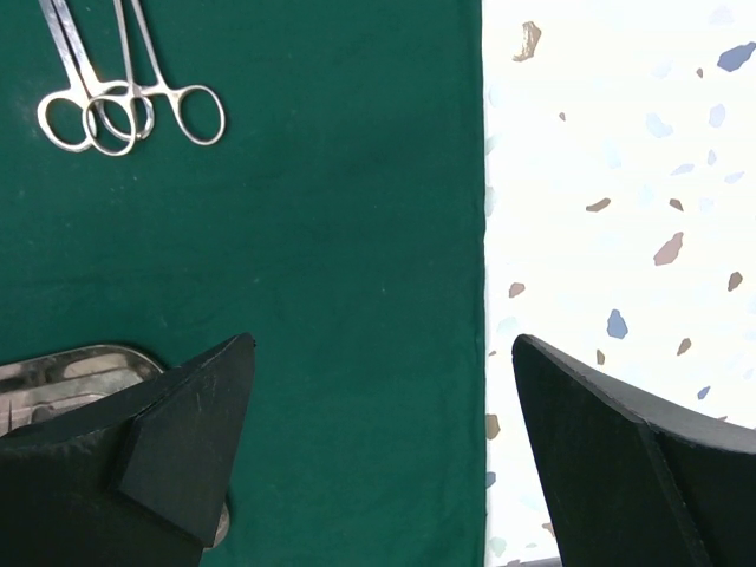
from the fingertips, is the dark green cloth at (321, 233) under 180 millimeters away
yes
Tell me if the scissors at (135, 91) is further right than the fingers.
no
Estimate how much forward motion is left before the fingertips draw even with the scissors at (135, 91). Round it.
0.14 meters
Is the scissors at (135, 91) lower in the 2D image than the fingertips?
no
